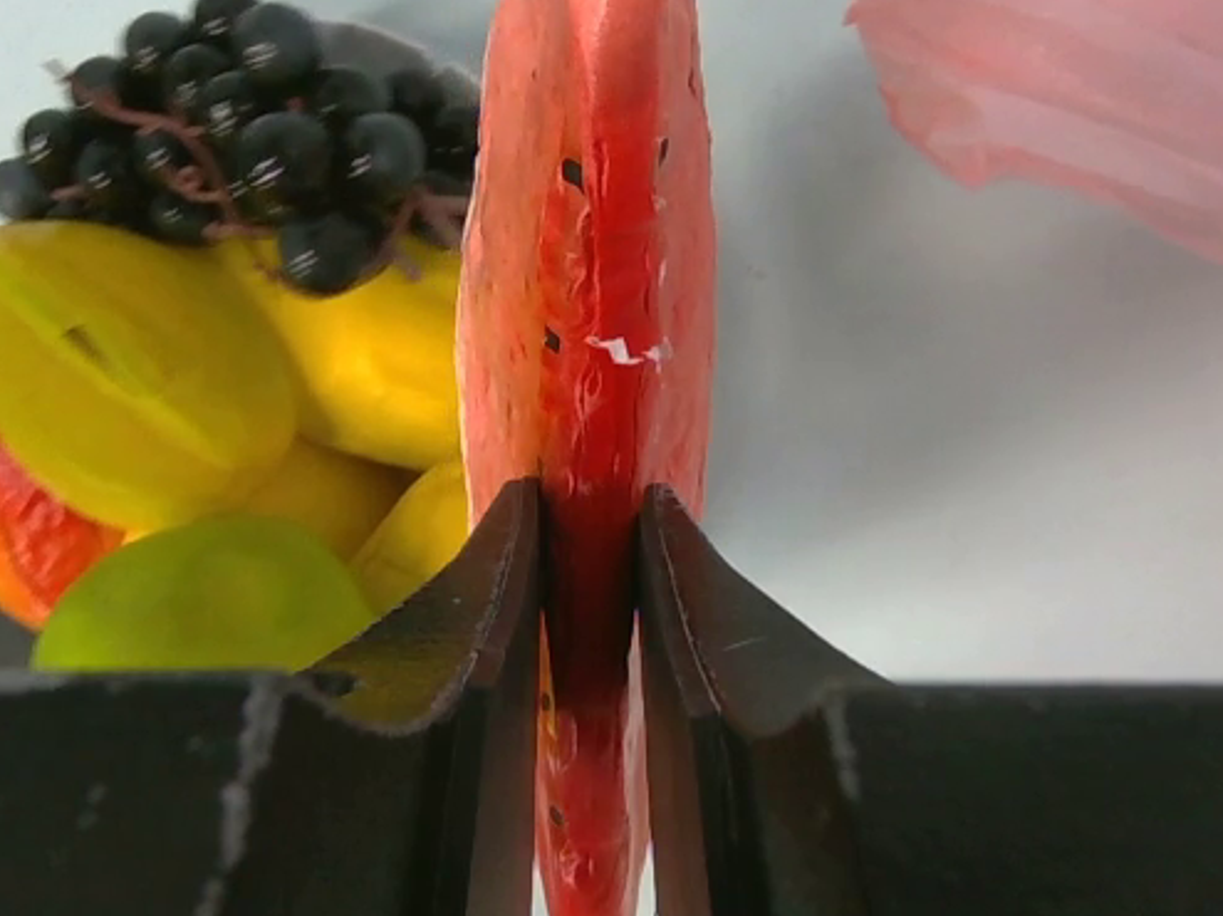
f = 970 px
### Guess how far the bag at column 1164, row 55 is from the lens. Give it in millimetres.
163 millimetres.

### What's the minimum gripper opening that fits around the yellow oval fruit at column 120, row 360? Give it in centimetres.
6.4 centimetres.

